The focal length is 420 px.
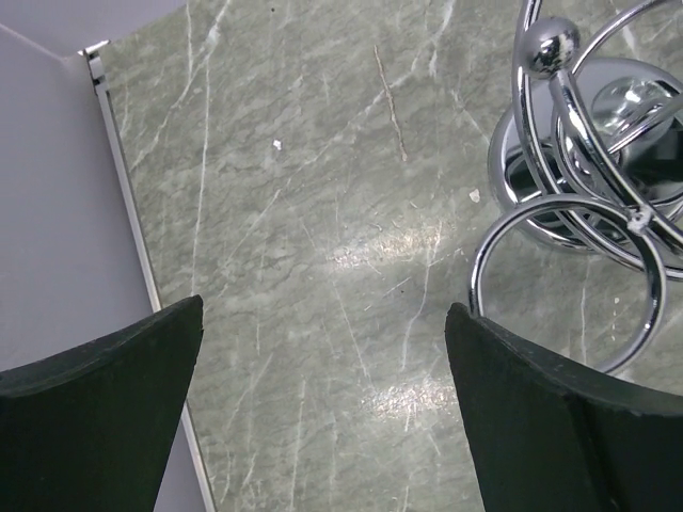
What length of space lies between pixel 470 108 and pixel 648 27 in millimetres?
137

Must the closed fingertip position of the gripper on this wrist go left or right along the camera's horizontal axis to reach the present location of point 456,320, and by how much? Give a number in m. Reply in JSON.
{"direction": "right", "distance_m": 0.044}

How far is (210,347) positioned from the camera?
41.8cm

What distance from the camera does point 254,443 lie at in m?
0.41

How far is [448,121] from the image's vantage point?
1.151 feet

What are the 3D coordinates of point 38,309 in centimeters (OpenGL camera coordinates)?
(-25.9, -4.4, -35.5)

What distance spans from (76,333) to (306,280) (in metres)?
0.22

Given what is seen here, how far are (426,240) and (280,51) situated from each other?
22.3 cm

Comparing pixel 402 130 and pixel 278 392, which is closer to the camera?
pixel 402 130

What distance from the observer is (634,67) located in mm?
302

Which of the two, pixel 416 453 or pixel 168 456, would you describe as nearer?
pixel 168 456

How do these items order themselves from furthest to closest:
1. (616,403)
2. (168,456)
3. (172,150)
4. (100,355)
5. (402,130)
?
(172,150), (402,130), (168,456), (100,355), (616,403)

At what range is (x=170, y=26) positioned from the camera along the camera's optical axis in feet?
1.38

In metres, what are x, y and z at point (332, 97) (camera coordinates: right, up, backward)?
(-0.007, 0.146, -0.377)

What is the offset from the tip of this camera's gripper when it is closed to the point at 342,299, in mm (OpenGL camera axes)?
(8, -19, -231)

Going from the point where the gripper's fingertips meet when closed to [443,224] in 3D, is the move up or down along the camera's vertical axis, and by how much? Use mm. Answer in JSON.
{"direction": "up", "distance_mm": 47}

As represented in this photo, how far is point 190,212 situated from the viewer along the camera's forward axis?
420 millimetres

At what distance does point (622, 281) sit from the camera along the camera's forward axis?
0.32 meters

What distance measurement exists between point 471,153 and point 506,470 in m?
0.30

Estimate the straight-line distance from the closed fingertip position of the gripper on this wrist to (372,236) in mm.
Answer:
228

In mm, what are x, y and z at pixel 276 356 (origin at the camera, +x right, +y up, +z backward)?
(-60, -94, -399)

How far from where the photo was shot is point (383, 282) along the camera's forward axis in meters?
0.37

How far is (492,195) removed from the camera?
344mm

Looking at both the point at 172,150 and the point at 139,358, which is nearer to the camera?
the point at 139,358

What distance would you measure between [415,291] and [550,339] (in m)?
0.11

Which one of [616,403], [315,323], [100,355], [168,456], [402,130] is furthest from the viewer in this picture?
[315,323]

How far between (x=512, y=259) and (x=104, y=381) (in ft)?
1.04
